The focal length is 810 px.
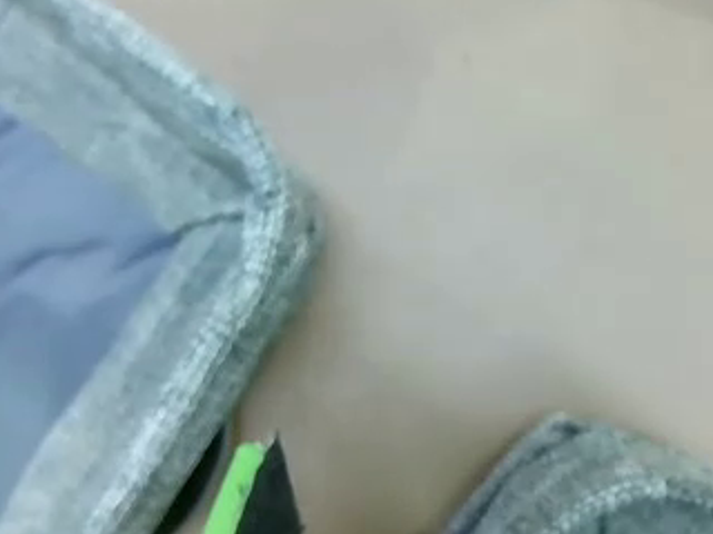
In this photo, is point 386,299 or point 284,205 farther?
point 386,299

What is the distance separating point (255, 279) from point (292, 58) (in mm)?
112

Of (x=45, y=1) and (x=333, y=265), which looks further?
(x=333, y=265)

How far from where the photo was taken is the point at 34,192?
24.9 centimetres

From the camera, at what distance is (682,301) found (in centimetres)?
24.9

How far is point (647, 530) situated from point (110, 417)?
16.6 cm

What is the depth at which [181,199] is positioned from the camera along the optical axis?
0.790 feet

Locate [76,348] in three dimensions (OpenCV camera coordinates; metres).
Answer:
(-0.088, 0.025, 0.244)

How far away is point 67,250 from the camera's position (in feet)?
0.809

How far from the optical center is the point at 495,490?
0.235 meters

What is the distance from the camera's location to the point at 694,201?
251 mm

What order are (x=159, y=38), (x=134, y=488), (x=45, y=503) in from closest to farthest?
(x=134, y=488) → (x=45, y=503) → (x=159, y=38)

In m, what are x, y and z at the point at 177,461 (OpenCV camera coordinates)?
(-0.042, 0.045, 0.182)

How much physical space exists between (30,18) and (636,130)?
20.3 centimetres

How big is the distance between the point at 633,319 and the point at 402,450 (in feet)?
0.276

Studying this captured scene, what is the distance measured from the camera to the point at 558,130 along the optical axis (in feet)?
0.835

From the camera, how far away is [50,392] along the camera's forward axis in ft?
0.798

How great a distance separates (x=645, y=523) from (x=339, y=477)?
94 millimetres

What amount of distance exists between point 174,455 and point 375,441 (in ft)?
0.277

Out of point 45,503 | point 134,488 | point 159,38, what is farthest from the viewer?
point 159,38

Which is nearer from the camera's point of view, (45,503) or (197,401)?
(197,401)

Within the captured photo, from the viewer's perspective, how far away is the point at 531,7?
25.8cm

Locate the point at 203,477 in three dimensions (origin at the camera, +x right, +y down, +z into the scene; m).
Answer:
(-0.048, 0.065, 0.244)
